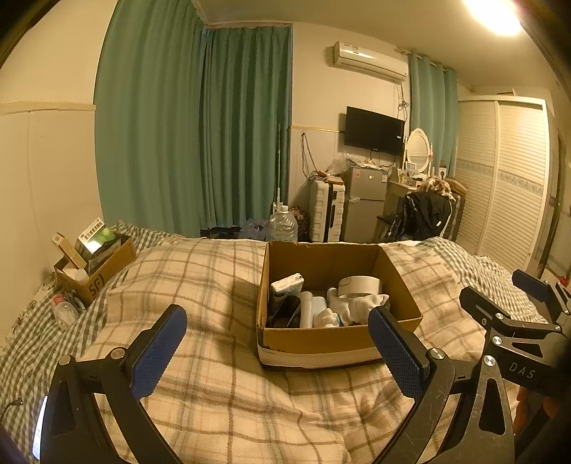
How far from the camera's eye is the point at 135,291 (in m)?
0.286

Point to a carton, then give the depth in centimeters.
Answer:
[321,342], 23.3 centimeters

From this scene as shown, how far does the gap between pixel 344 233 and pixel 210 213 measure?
4.706ft

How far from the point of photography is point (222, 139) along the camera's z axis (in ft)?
6.777

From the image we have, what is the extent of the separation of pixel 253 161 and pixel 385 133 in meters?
1.503

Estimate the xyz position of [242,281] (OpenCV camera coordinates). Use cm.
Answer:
(-6.6, 7.0, 40.6)

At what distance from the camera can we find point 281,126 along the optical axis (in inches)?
81.82

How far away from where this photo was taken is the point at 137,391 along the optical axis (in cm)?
5.3

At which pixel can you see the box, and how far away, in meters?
[339,336], 0.229 meters

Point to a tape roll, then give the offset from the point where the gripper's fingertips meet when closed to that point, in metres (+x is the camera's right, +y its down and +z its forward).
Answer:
(359, 286), offset (0.132, 0.032, 0.203)

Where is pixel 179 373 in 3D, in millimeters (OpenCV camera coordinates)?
(-109, 144, 196)

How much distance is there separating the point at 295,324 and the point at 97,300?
0.382 m

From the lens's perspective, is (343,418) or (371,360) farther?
(371,360)

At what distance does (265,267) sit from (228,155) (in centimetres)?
211.0

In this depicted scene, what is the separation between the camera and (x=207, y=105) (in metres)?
1.851

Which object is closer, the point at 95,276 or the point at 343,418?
the point at 343,418

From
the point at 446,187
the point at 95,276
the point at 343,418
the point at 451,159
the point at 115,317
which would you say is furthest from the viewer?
the point at 451,159

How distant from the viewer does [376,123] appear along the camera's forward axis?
1936mm

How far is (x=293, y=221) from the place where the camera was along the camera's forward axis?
180.7cm

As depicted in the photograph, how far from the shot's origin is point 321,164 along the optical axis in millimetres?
2183

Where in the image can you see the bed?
[214,393]
